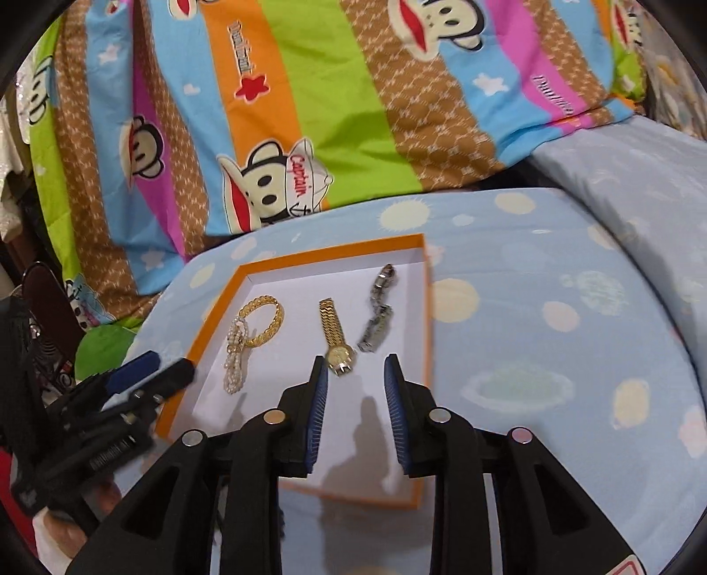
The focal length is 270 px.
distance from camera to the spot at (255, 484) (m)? Its depth is about 0.049 m.
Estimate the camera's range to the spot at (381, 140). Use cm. Looks like 40.3 cm.
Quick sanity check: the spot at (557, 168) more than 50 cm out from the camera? no
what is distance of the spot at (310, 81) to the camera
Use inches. Looks like 14.9 in.
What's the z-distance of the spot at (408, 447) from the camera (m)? Estimated at 0.066 m.
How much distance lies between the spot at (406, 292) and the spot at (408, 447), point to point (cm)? ~17.1 cm
